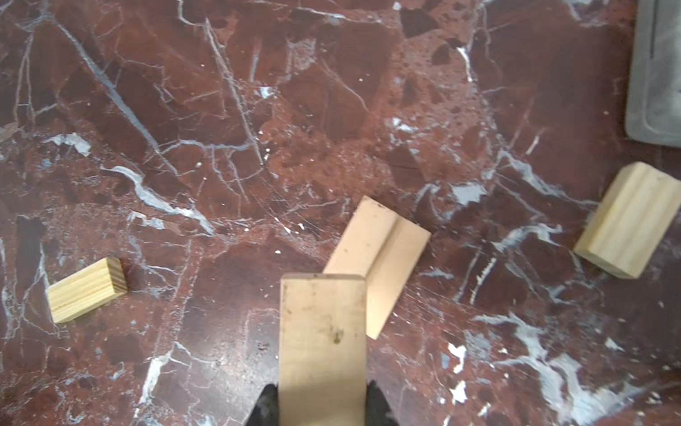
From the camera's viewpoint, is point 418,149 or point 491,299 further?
point 418,149

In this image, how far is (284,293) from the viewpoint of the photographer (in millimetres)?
87

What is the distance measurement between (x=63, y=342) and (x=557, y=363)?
373 millimetres

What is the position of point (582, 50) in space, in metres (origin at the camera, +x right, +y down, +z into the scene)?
(0.166, -0.104, 0.230)

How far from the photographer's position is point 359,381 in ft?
0.277

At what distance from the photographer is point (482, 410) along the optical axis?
7.83 inches

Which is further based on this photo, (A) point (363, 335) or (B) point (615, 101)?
(B) point (615, 101)

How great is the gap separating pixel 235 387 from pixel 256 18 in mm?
283

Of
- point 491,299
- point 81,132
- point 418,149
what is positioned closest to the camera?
point 491,299

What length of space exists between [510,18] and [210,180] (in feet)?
0.839

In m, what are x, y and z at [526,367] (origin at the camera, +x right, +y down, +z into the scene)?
(0.117, 0.092, 0.201)

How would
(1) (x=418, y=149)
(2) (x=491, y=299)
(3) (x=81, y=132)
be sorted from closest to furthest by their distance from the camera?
1. (2) (x=491, y=299)
2. (1) (x=418, y=149)
3. (3) (x=81, y=132)

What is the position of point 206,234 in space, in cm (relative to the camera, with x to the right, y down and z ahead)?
(-10.9, 1.7, 23.9)

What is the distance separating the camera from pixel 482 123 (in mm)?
229

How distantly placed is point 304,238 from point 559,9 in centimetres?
24.0

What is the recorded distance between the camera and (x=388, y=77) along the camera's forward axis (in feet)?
0.797

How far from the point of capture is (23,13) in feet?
0.988

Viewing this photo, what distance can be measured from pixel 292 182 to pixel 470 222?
13.2 centimetres

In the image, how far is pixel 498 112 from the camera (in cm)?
22.9

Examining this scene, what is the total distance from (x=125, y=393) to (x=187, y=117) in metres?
0.217

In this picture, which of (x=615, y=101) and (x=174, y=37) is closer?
(x=615, y=101)

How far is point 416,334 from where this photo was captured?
210 millimetres

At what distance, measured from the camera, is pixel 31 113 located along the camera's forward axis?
0.917ft
